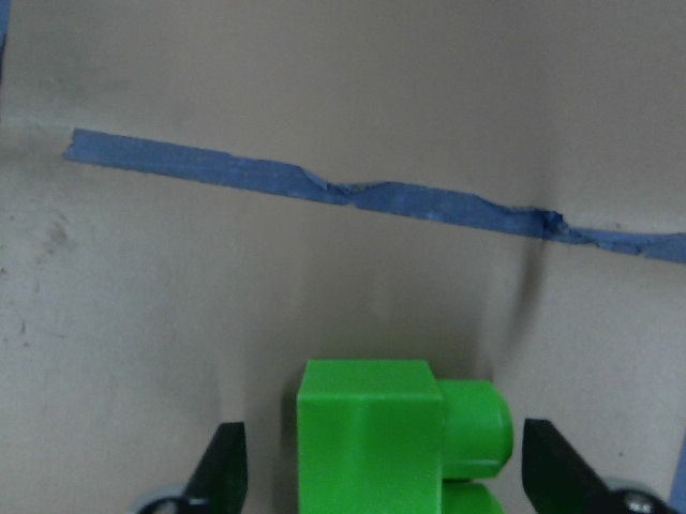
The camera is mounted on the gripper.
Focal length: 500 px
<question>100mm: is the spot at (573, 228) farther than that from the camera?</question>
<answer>Yes</answer>
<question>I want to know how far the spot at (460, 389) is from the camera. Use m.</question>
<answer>~0.142m</answer>
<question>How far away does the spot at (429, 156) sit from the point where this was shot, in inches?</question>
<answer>~6.1in</answer>
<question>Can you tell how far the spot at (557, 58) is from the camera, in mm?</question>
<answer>~152mm</answer>
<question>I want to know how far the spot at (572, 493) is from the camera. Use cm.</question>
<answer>~11.7cm</answer>
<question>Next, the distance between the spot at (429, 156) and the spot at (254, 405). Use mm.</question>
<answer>~98mm</answer>
